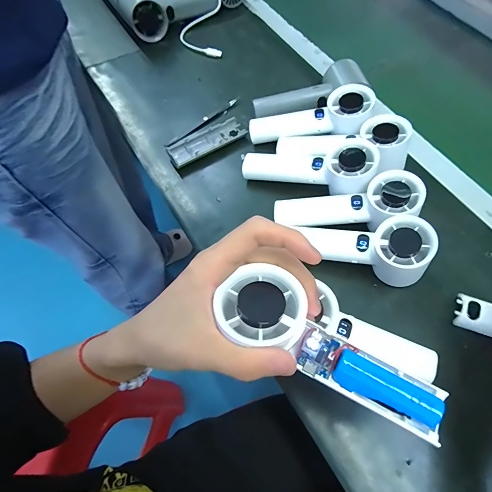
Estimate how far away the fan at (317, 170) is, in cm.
37.7
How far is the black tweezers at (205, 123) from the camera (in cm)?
44.2
